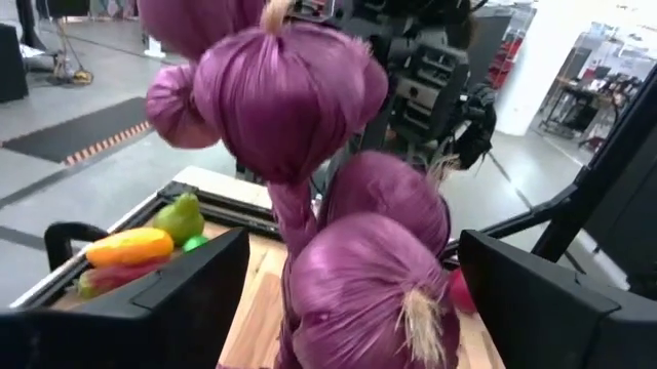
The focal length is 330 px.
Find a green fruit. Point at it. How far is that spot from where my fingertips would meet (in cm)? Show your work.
Where the fingertips would meet: pixel (361, 245), depth ~ 11.0 cm
Green fruit: pixel (179, 219), depth ~ 55.7 cm
Forward = object depth - fingertip depth = 55.7 - 11.0 = 44.7 cm
Right of the fingertips ~ -26.5 cm
Down from the fingertips ~ 3.6 cm
Straight-line distance = sqrt(forward**2 + right**2 + down**2) = sqrt(44.7**2 + (-26.5)**2 + 3.6**2) = 52.1 cm
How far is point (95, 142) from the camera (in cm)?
249.9
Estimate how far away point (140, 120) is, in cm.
300.8
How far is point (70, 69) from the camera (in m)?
3.465
